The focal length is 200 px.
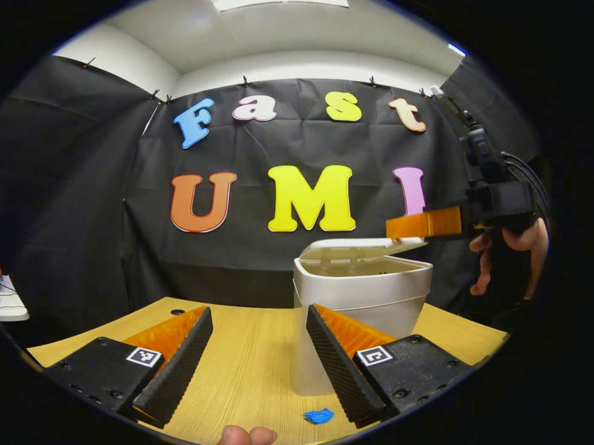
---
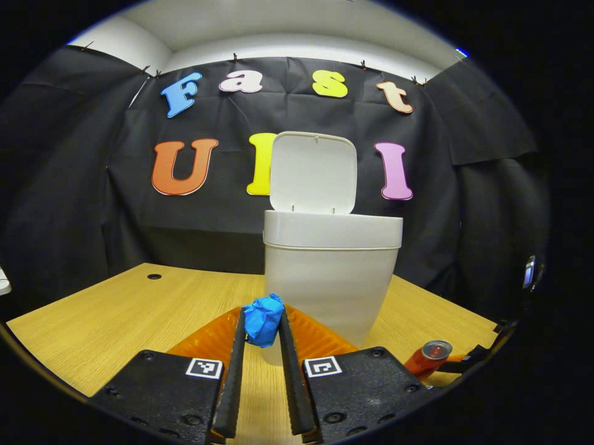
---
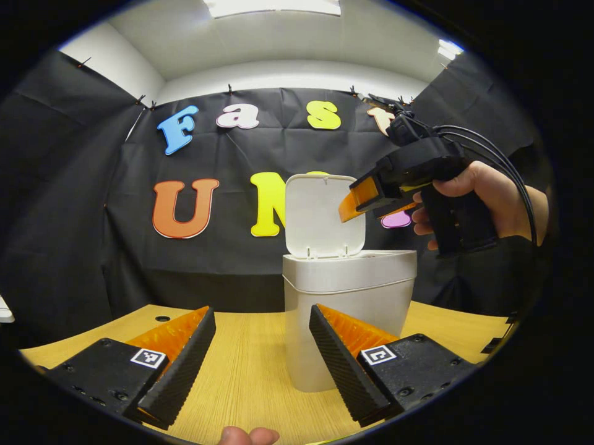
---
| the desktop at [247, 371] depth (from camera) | 273 mm |
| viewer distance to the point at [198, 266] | 662 mm |
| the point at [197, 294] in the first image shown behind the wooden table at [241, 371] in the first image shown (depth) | 404 mm |
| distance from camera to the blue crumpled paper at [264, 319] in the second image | 121 mm |
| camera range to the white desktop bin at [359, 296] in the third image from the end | 201 mm |
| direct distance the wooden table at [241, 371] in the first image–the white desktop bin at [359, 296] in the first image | 307 mm |
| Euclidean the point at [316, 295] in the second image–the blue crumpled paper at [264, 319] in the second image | 113 mm |
